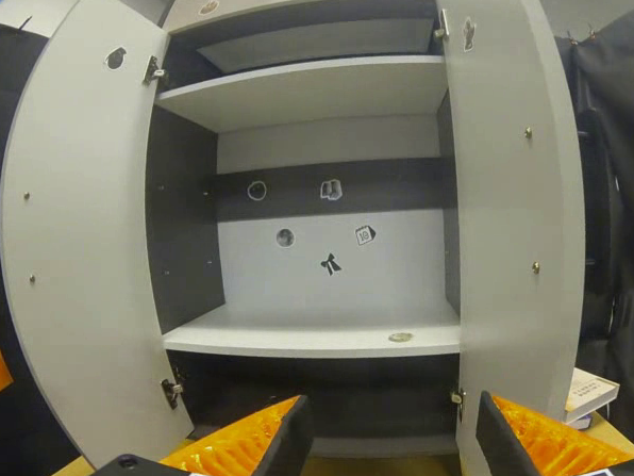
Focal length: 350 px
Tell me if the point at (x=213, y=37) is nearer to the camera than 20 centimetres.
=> no
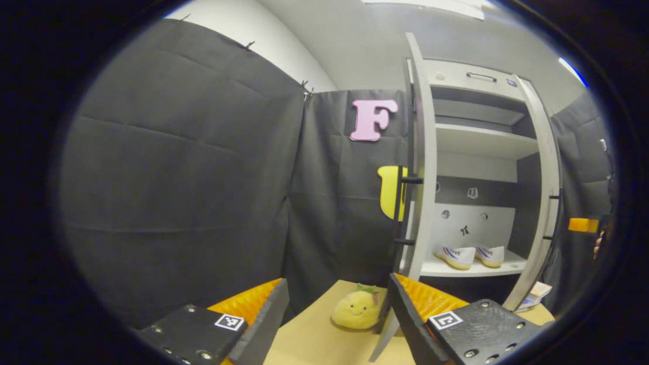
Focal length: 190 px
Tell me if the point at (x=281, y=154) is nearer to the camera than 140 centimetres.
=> yes
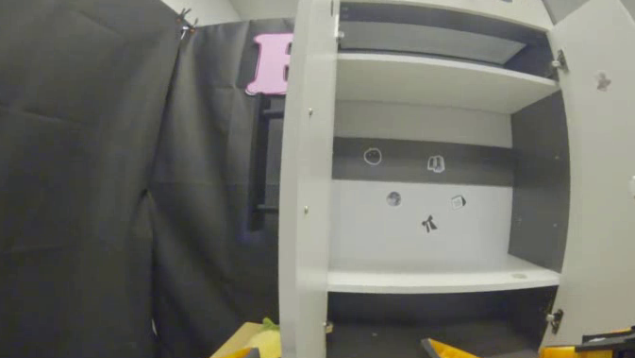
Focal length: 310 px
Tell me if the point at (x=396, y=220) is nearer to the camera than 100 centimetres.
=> yes
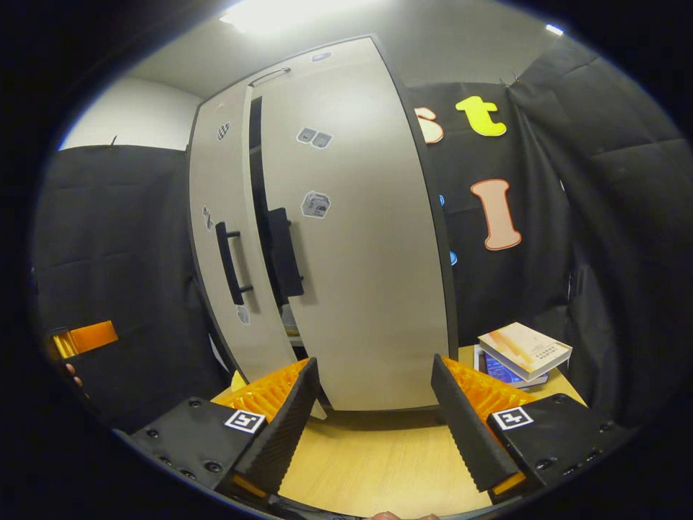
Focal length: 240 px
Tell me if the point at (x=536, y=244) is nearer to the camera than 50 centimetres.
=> no
